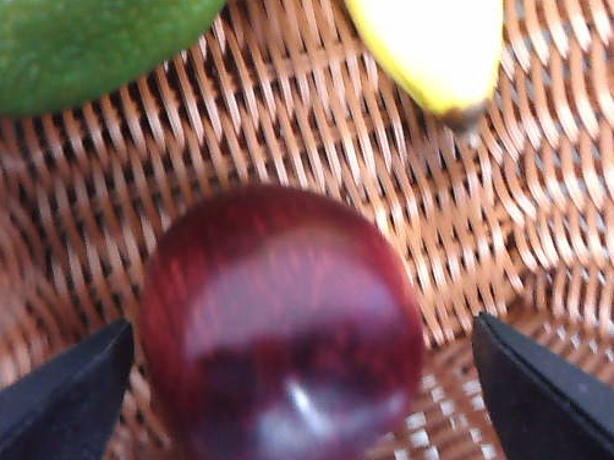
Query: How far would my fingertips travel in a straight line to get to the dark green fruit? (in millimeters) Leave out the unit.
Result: 84
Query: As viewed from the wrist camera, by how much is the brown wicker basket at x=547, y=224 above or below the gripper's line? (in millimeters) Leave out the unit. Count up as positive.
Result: +8
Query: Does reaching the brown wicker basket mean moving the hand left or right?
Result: right
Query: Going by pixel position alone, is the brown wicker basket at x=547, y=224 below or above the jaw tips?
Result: above
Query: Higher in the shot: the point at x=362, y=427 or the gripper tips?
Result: the gripper tips
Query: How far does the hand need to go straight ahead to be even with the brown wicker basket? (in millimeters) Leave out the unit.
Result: 42
